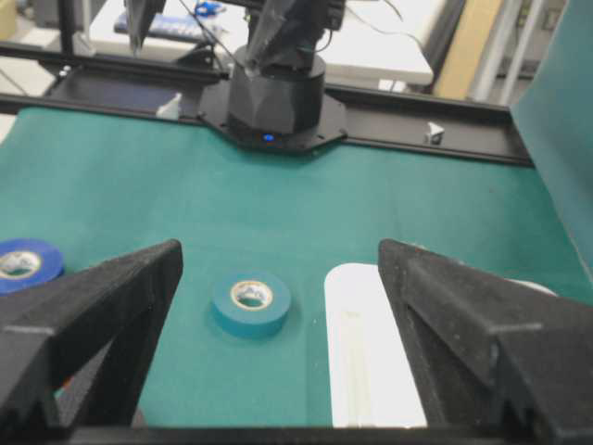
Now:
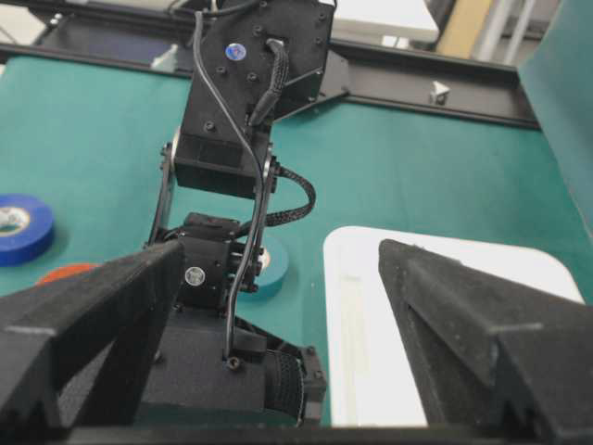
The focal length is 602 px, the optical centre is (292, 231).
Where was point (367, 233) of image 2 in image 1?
[366, 269]
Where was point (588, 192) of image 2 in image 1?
[581, 226]
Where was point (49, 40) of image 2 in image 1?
[58, 91]
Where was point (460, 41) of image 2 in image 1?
[456, 83]
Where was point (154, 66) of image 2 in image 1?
[159, 114]
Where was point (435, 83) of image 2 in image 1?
[430, 124]
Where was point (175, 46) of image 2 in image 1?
[179, 95]
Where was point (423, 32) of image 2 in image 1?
[418, 75]
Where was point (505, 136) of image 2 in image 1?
[499, 174]
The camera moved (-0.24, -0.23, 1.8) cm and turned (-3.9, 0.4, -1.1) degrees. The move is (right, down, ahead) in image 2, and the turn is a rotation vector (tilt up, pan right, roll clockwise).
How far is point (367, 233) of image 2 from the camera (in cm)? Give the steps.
Match in image 1: (366, 269)
Lens distortion: small
Without the rotation = (366, 269) rotated by (3.9, -0.4, 1.1) degrees = (361, 229)
Parallax in x = 361 − 367 = -6 px, too small to triangulate
Estimated depth ≈ 52.1 cm
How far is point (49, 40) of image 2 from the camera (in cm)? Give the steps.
Match in image 1: (58, 91)
Lens distortion: small
Without the rotation = (58, 91) rotated by (3.9, -0.4, 1.1) degrees = (52, 42)
Parallax in x = 52 − 49 = 3 px, too small to triangulate
Estimated depth ≈ 78.2 cm
